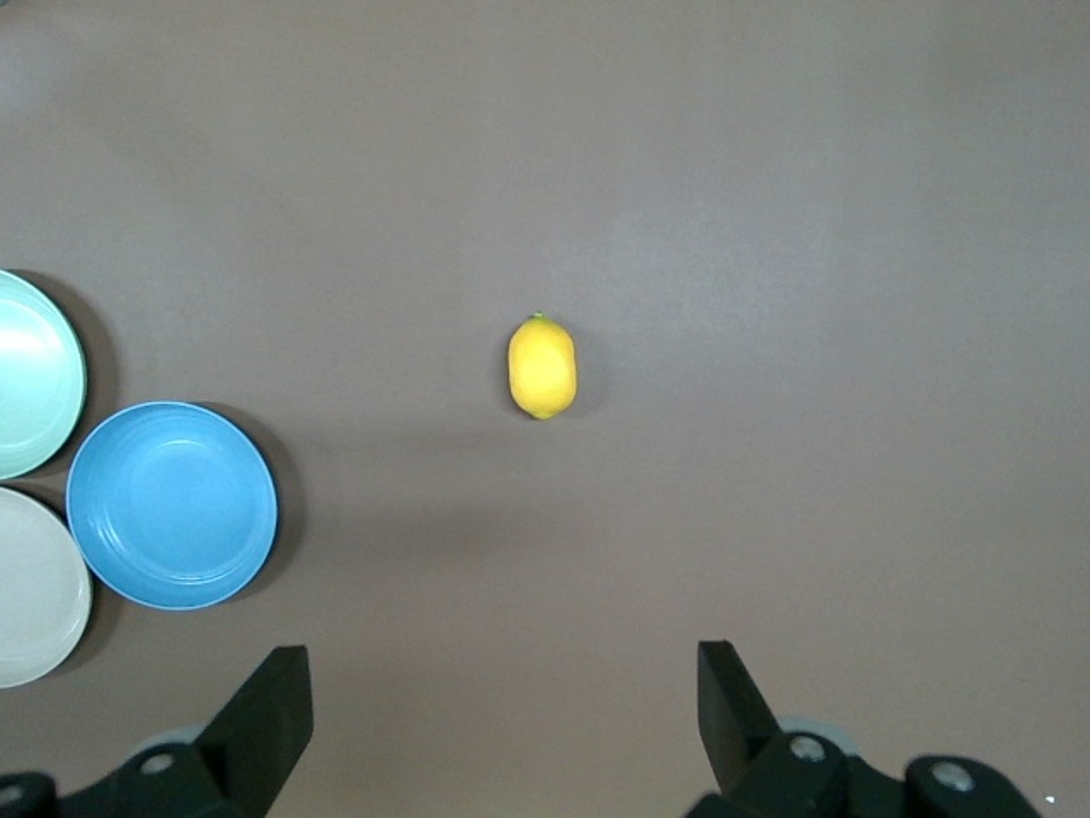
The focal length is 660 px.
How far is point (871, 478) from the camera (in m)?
0.611
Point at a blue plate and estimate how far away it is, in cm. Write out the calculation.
Pixel: (172, 493)
Edge pixels: (67, 506), (276, 506)
Size in the image = 276 - 67 = 209 px
True size ~ 19.4 cm
Distance from the camera = focal length * true size / size in the image = 660 * 19.4 / 209 = 61.3 cm
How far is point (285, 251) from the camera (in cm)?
60.1
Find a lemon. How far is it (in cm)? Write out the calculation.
Pixel: (542, 348)
Edge pixels: (537, 312), (546, 417)
Size in the image = sqrt((546 - 537)**2 + (417 - 312)**2) = 105 px
True size ~ 9.1 cm
Distance from the camera = focal length * true size / size in the image = 660 * 9.1 / 105 = 57.2 cm
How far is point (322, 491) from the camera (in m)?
0.624
